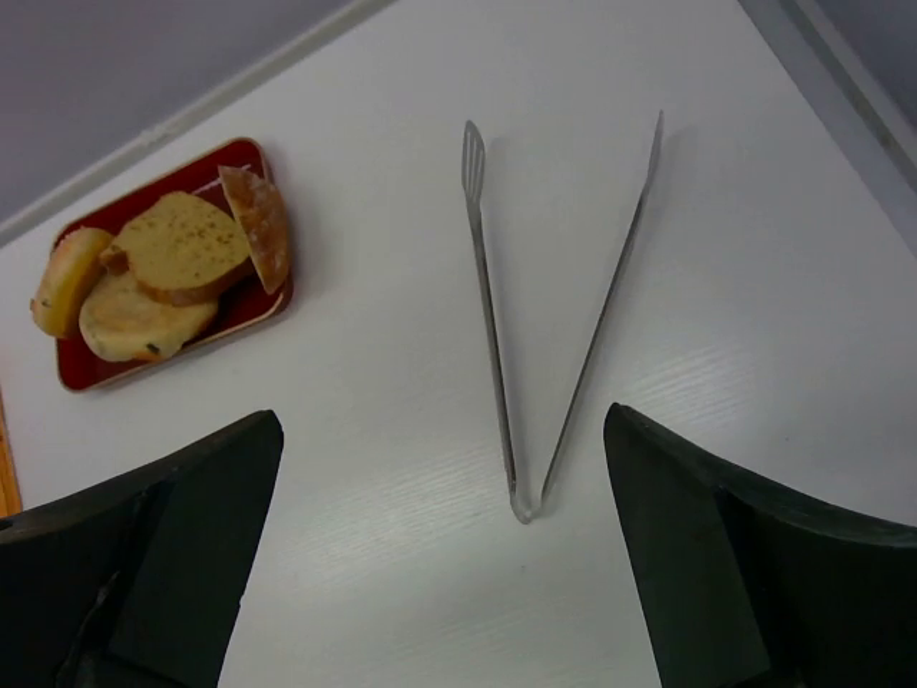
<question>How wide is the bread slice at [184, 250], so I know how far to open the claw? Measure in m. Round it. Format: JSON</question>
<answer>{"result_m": 0.09}</answer>
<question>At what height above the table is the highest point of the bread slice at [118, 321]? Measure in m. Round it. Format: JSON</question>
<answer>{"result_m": 0.06}</answer>
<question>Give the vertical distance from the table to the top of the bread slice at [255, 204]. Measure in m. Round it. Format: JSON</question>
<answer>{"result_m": 0.06}</answer>
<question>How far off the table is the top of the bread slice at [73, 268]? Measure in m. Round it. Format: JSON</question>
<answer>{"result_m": 0.08}</answer>
